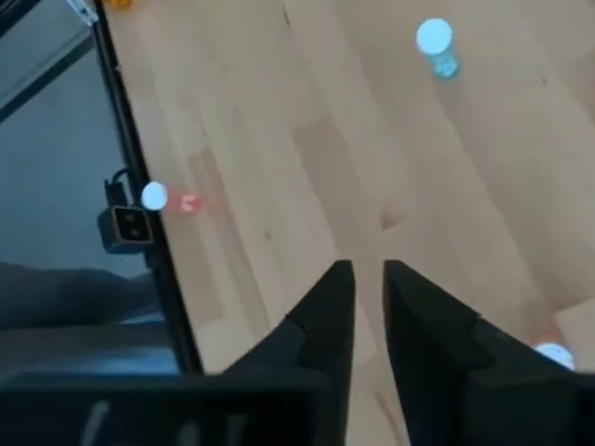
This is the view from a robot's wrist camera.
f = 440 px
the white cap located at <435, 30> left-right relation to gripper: right
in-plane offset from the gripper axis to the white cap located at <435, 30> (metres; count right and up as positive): (0.067, 0.061)
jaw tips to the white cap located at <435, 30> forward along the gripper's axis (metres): 0.266
